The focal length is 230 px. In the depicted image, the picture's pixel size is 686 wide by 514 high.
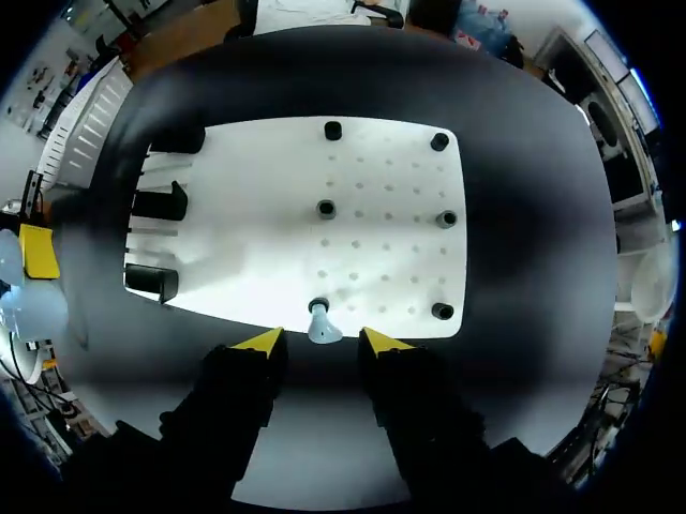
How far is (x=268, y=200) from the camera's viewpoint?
152mm

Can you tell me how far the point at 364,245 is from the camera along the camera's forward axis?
0.475 ft

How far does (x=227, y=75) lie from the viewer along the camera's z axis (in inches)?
7.04

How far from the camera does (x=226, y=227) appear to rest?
0.152m

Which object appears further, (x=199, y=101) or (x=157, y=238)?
(x=199, y=101)

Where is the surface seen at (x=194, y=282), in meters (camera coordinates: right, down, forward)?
(-0.104, 0.025, 0.150)

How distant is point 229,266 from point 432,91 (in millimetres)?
233

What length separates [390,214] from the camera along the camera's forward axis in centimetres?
14.6

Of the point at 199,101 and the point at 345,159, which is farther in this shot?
the point at 199,101

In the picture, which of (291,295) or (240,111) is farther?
(240,111)

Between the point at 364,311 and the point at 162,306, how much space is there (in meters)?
0.172

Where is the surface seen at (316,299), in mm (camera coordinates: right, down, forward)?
(-9, 31, 141)

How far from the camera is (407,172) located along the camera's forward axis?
0.485ft

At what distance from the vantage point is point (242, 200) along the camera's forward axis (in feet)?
0.502

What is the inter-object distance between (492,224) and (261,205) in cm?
17.7

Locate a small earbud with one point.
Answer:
(319, 324)

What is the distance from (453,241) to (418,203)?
36mm

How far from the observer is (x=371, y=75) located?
165 mm
